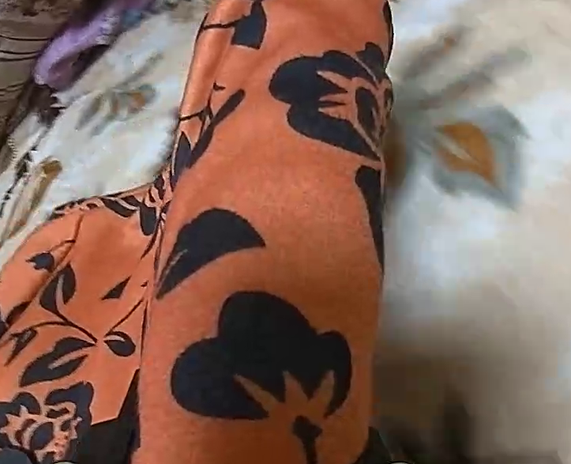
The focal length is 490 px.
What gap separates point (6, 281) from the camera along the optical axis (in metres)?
0.204

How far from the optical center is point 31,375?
173 mm

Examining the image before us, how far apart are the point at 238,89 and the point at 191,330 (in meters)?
0.055

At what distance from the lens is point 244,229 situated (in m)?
0.080

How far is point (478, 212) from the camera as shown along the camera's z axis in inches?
7.97

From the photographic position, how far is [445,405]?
16.4 cm

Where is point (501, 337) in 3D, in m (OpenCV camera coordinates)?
(0.083, 0.039, 0.167)

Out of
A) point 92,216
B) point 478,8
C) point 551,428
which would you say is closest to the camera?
point 551,428

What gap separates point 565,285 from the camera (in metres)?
0.164

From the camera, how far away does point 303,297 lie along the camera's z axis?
7.5 centimetres

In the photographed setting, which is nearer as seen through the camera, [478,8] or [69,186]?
[478,8]

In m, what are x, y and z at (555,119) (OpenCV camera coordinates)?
(0.130, -0.054, 0.201)

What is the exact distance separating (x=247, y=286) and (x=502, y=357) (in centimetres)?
13.0

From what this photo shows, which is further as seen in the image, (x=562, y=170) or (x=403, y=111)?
(x=403, y=111)

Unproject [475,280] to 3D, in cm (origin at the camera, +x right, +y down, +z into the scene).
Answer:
(7.8, 1.9, 18.6)

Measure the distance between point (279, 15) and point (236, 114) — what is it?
0.114ft

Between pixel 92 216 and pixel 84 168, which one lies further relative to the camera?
pixel 84 168

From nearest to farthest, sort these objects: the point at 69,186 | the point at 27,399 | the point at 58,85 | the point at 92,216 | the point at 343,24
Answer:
the point at 343,24 < the point at 27,399 < the point at 92,216 < the point at 69,186 < the point at 58,85

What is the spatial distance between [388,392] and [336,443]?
0.389ft

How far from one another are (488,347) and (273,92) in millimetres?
128

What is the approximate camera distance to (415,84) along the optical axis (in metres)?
0.266

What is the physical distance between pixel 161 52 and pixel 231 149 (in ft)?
1.639

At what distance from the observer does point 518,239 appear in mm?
185
